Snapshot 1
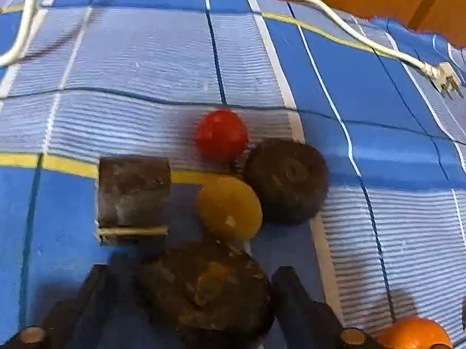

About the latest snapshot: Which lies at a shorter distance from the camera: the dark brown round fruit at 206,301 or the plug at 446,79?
Going with the dark brown round fruit.
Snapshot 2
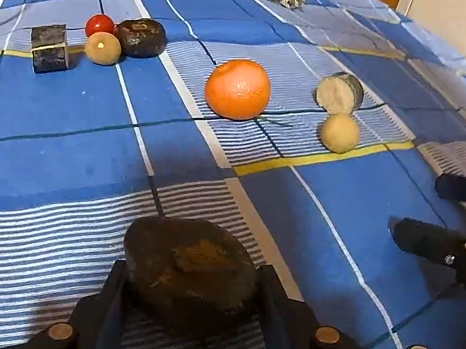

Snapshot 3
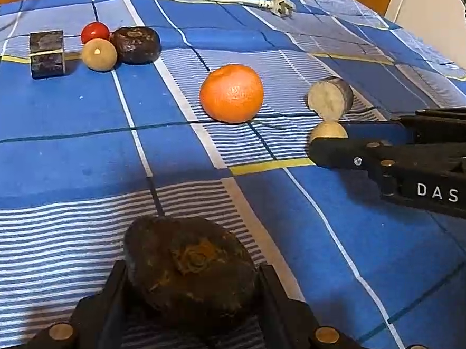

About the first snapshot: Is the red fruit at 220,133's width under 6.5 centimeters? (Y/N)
Y
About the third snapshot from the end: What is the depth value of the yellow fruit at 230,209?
12.9 centimeters, roughly.
